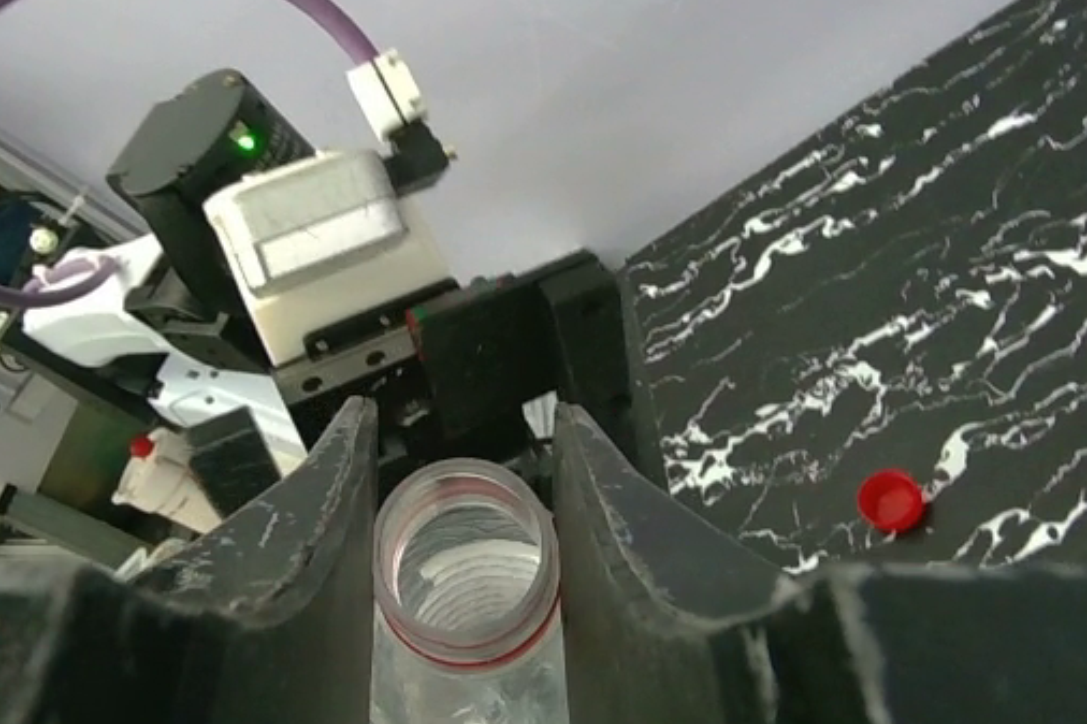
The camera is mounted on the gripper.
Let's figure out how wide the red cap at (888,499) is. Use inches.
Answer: 1.4 inches.
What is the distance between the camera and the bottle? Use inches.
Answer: 6.1 inches.
